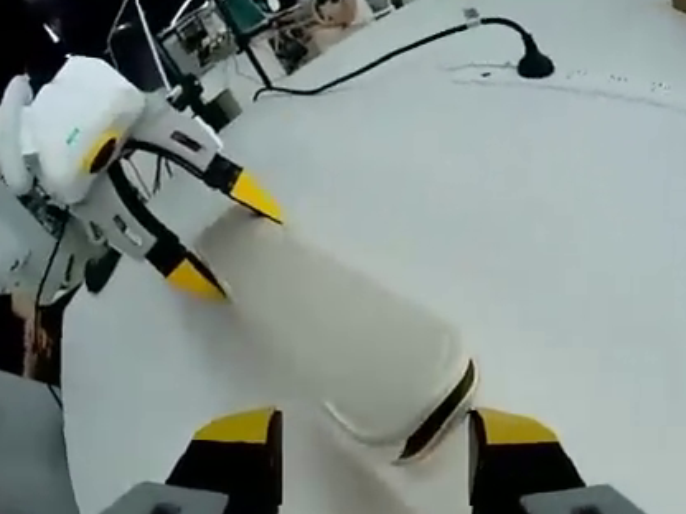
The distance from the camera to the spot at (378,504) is 117 millimeters.
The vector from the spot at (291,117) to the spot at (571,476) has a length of 486 millimeters.
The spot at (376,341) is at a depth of 132 millimeters.
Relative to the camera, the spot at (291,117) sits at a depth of 457 millimeters.
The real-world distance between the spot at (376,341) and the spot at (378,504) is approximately 71 millimeters.
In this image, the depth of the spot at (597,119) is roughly 193 millimeters.
